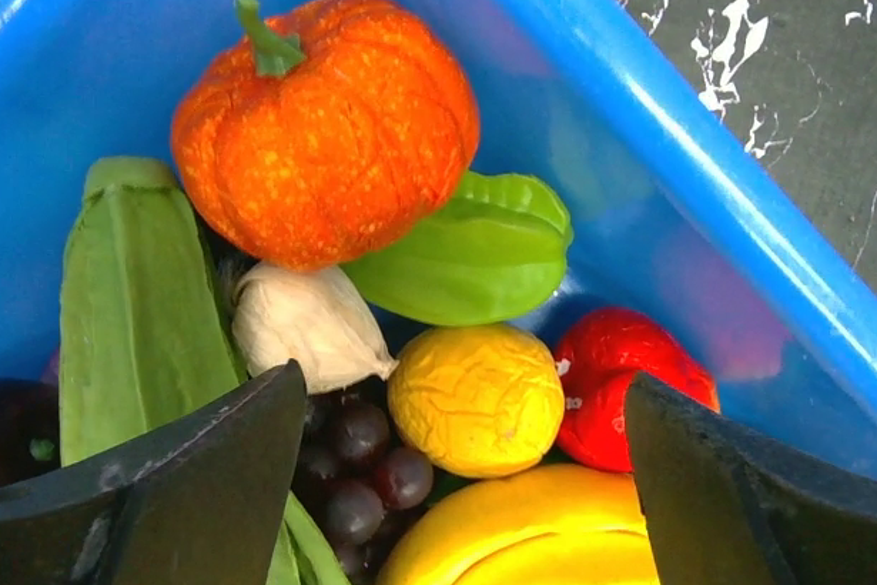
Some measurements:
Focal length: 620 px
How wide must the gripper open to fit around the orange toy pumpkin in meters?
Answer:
0.070 m
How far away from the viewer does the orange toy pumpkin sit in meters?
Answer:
0.137 m
